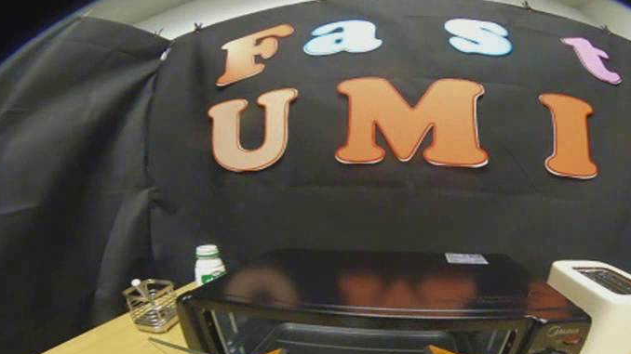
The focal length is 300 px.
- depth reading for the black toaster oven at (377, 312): 203 millimeters
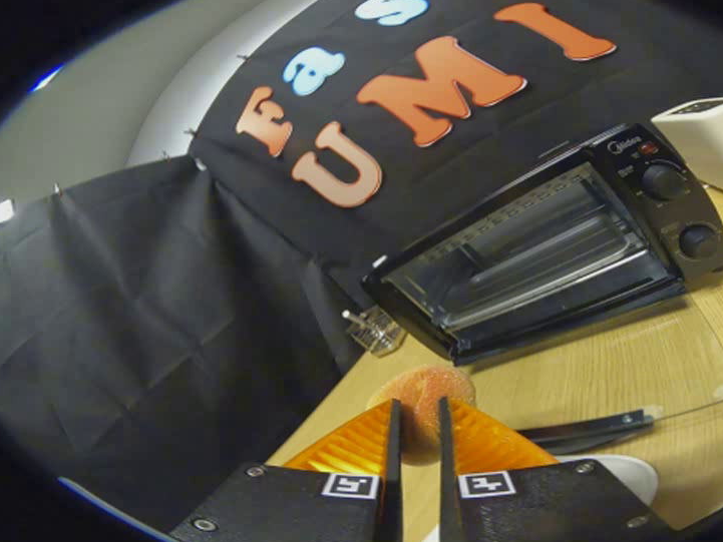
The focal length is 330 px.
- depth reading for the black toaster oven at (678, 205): 159 millimeters
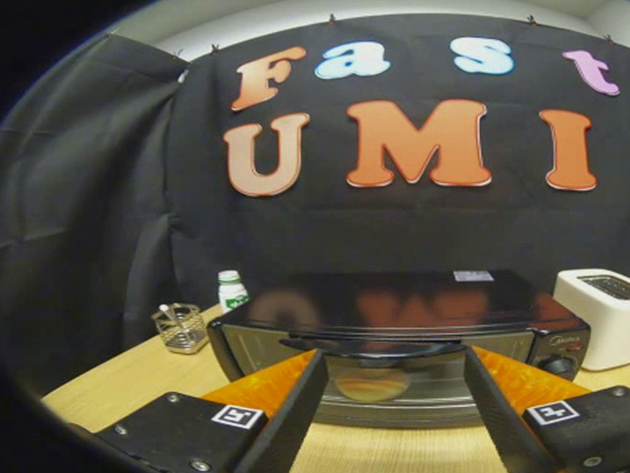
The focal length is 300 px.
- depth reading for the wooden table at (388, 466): 216 millimeters
